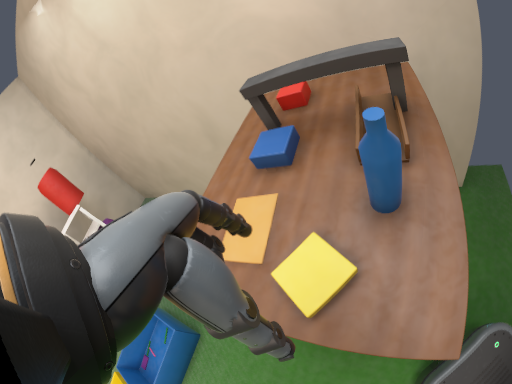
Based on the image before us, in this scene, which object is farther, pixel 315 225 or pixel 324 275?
pixel 315 225

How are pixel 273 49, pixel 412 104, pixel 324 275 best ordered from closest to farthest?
1. pixel 324 275
2. pixel 412 104
3. pixel 273 49

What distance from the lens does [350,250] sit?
271mm

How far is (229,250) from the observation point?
0.382 metres

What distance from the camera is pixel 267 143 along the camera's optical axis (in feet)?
1.505

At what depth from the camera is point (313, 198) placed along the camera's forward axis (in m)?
0.359

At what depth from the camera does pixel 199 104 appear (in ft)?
3.377

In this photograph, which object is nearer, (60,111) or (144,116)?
(144,116)

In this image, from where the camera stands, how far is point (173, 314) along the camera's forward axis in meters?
1.323

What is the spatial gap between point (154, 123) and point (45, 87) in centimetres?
157.3

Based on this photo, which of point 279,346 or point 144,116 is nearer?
point 279,346

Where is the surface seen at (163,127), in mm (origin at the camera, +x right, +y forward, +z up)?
(-613, 1290, 427)

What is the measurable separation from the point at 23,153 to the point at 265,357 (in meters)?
3.057

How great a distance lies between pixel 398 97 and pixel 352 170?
19.1cm

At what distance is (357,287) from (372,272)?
27 mm

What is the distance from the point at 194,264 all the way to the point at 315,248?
23.9cm

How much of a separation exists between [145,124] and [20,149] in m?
1.932

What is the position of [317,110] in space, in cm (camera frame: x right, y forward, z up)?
(15.8, 51.0, 20.9)

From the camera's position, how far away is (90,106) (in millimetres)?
1318

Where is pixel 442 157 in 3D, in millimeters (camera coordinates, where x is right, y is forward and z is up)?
(308, 257, 57)

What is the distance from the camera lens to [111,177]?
240.3 centimetres

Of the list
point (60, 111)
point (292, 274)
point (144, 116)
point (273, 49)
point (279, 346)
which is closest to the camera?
point (279, 346)

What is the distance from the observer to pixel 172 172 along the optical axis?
1.810 m
